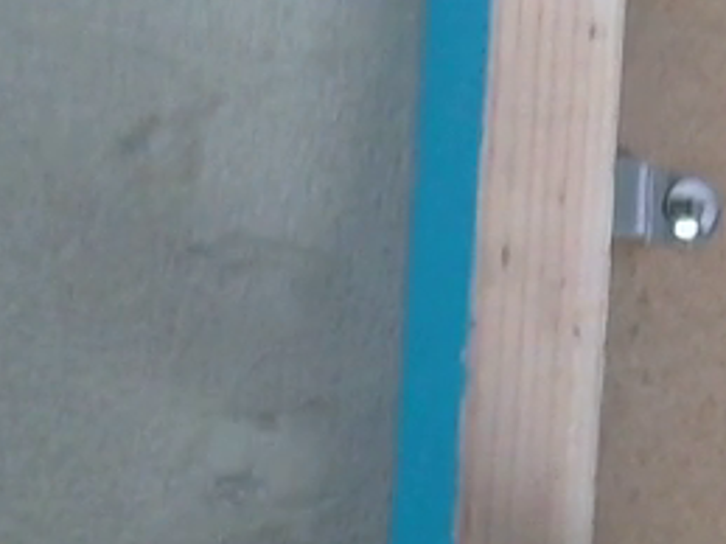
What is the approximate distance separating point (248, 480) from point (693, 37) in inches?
2.61

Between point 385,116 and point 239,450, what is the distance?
0.038m

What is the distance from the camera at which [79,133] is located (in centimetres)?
11.2

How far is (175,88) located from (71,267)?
21mm

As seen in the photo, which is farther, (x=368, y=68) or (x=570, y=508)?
(x=368, y=68)

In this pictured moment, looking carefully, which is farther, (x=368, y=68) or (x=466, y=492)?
(x=368, y=68)

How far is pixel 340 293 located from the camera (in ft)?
0.383

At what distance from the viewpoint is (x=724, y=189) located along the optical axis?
4.60 inches

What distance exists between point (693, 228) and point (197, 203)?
0.052 metres

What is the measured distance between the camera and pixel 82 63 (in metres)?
0.113

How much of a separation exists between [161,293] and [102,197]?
0.011m

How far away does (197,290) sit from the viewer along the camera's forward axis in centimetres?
11.3

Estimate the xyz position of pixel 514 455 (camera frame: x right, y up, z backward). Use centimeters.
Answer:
(1.4, -1.7, -10.0)

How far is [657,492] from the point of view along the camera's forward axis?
0.113m

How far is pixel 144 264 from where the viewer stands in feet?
0.368

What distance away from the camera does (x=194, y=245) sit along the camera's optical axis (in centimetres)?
11.4

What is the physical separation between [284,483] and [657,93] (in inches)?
2.22

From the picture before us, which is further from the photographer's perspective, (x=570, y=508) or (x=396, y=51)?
(x=396, y=51)

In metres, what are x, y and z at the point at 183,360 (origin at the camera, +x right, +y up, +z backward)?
(-0.018, -0.009, -0.112)

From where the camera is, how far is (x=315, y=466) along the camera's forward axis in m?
0.114

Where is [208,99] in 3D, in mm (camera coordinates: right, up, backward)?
(-15, 17, -115)
